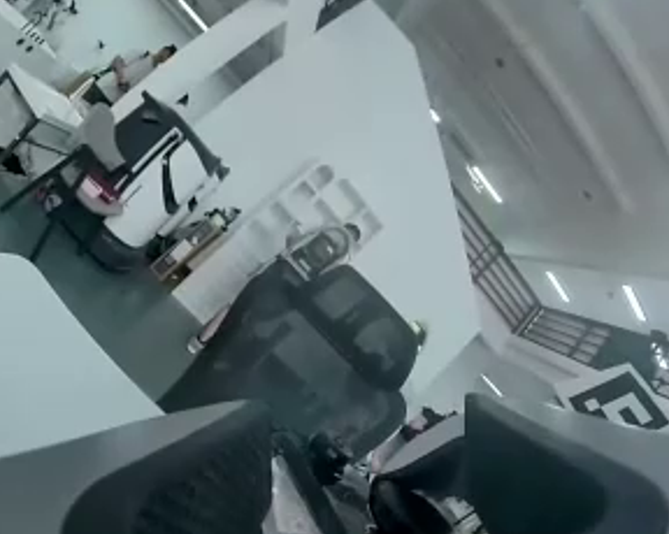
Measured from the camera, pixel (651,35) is 3.4 m away.
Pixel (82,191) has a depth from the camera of 1.8 m.
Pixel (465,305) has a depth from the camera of 4.6 m.
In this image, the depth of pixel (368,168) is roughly 4.1 m.
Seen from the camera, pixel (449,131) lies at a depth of 9.5 m.
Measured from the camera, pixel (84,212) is 2.2 m away.
